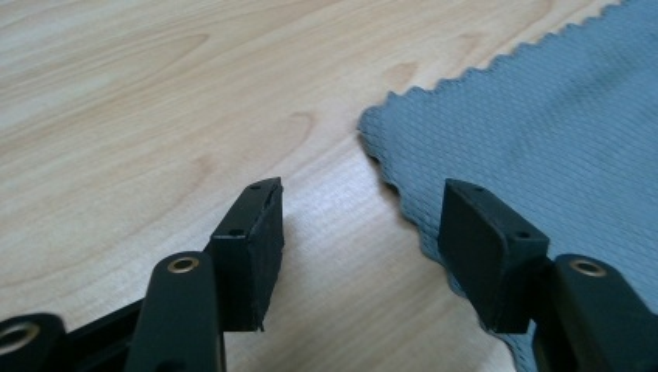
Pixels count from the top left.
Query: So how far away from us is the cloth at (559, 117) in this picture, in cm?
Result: It's about 12.9 cm away.
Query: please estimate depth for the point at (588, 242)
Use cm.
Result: That's 10.8 cm.
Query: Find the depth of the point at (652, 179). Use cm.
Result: Approximately 11.8 cm.
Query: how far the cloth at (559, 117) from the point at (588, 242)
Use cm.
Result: About 5.0 cm apart.
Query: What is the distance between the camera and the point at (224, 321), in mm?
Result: That's 71 mm.
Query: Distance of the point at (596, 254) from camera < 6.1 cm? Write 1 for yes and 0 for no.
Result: 0
